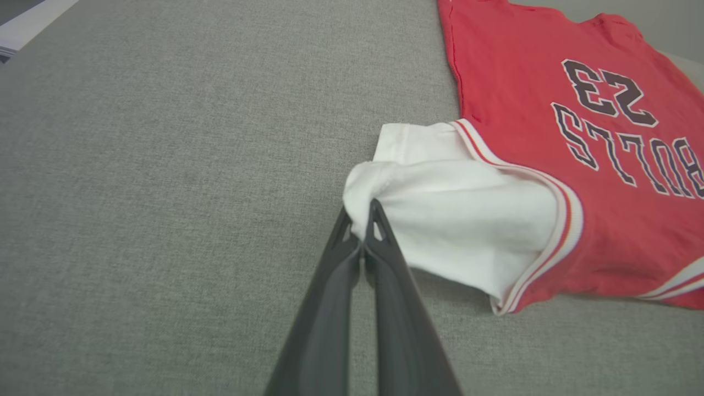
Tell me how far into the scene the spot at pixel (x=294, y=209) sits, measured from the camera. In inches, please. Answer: 6.3 inches
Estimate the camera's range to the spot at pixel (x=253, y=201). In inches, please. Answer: 6.3 inches
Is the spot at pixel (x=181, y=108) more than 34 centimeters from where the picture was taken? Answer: no
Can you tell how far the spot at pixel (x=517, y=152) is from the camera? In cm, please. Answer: 19.9 centimeters
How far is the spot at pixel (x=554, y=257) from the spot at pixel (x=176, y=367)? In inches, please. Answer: 7.5 inches
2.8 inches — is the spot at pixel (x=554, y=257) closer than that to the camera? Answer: no
